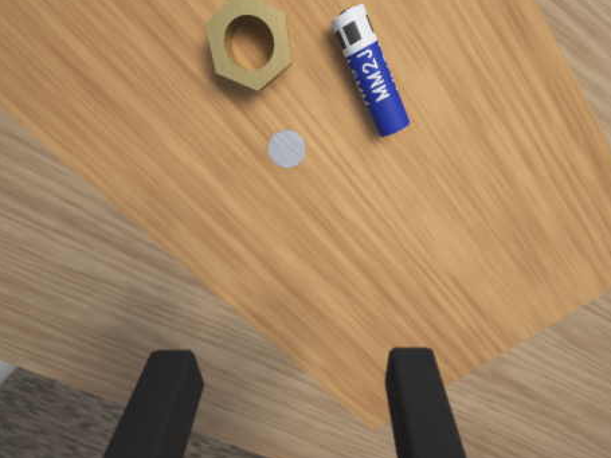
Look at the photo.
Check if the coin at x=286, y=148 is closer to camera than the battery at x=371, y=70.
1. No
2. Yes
1
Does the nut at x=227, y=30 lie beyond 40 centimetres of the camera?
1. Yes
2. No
2
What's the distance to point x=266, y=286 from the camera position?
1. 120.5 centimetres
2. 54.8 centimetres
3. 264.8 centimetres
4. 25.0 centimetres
4
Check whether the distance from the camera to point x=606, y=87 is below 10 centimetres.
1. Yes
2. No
2
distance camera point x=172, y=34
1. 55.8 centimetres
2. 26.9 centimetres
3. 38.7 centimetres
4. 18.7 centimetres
4
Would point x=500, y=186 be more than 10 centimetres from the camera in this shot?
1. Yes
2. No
1
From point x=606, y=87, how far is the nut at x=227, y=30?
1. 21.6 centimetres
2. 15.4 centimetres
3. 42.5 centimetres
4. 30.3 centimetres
1
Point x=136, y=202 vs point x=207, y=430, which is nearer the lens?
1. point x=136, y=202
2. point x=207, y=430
1
